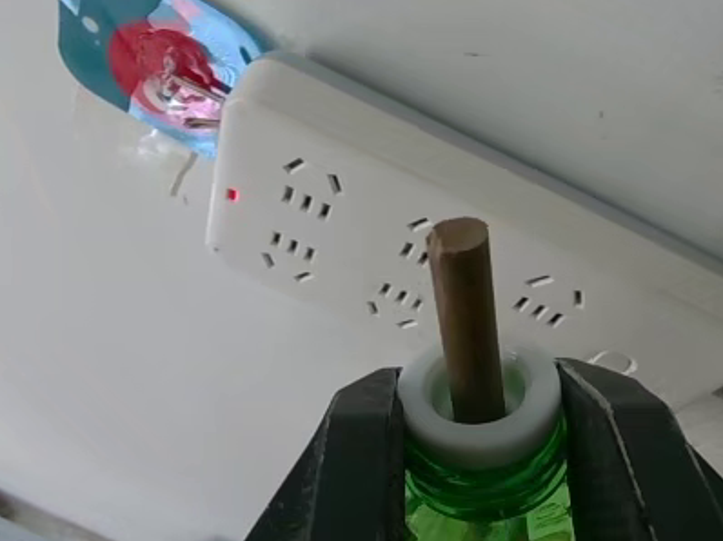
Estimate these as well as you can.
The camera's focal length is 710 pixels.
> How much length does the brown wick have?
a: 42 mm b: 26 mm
b
